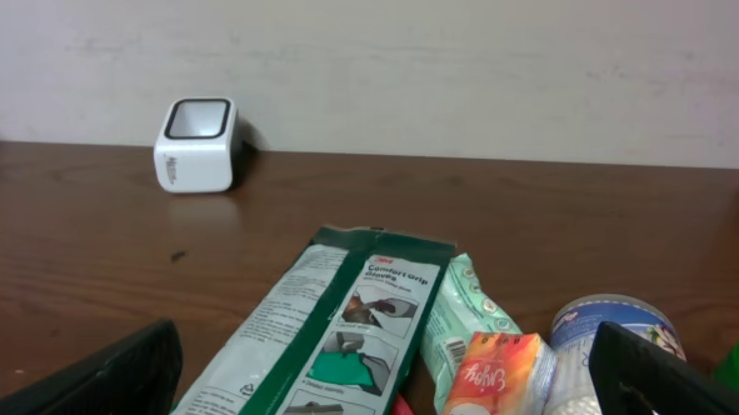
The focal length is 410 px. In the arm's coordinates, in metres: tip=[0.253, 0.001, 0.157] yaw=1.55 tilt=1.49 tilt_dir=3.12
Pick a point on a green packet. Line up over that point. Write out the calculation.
Green packet: at (305, 373)
Spot straight below the gripper: below the picture
Gap right in the picture ≈ -0.051 m
Gap up in the picture ≈ 0.107 m
Picture right, in the arm's axes = (cos(yaw), sin(yaw)) = (cos(1.55), sin(1.55)) = (0.021, 1.000)
Picture up, in the arm's axes = (-sin(yaw), cos(yaw)) = (-1.000, 0.021)
Move = gap right · picture right + gap up · picture up = -0.051 · (0.021, 1.000) + 0.107 · (-1.000, 0.021) = (-0.108, -0.049) m
Target = tip + move = (0.253, 0.001) + (-0.108, -0.049) = (0.145, -0.048) m
Distance to move = √((-0.108)² + (-0.049)²) = 0.119 m
Lined up before the move (within 0.02 m)? 0.119 ≥ 0.02, so no
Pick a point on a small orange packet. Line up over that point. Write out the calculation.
Small orange packet: at (505, 373)
Spot straight below the gripper: below the picture
Gap right in the picture ≈ 0.067 m
Gap up in the picture ≈ 0.088 m
Picture right, in the arm's axes = (cos(yaw), sin(yaw)) = (cos(1.55), sin(1.55)) = (0.021, 1.000)
Picture up, in the arm's axes = (-sin(yaw), cos(yaw)) = (-1.000, 0.021)
Move = gap right · picture right + gap up · picture up = 0.067 · (0.021, 1.000) + 0.088 · (-1.000, 0.021) = (-0.087, 0.069) m
Target = tip + move = (0.253, 0.001) + (-0.087, 0.069) = (0.166, 0.070) m
Distance to move = √((-0.087)² + 0.069²) = 0.111 m
Lined up before the move (within 0.02 m)? 0.111 ≥ 0.02, so no
